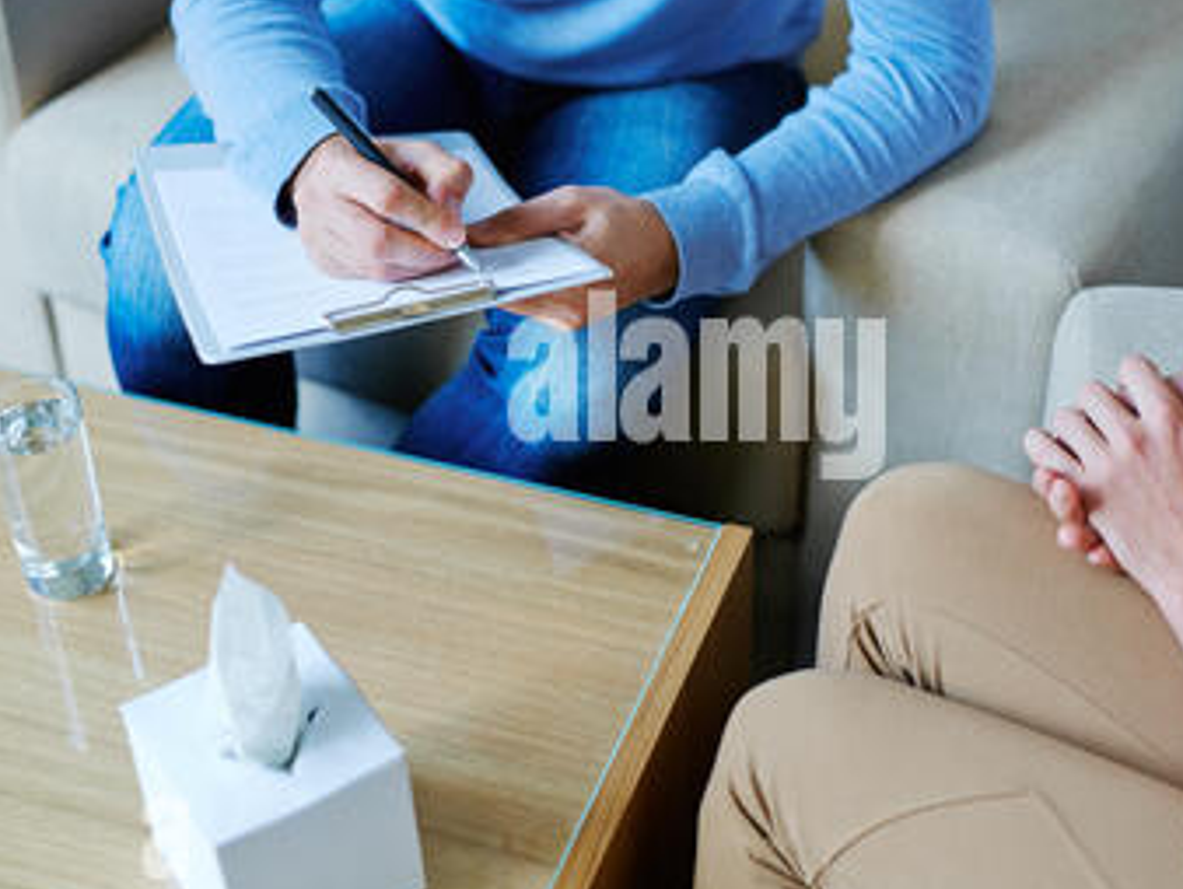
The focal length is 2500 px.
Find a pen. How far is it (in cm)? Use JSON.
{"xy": [376, 155], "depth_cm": 156.6}
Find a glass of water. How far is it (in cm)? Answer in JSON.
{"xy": [47, 484], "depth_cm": 143.9}
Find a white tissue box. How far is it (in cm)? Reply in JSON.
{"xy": [281, 810], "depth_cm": 124.6}
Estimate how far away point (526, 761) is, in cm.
137.1
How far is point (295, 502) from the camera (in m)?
1.519
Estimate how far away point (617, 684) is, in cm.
141.9
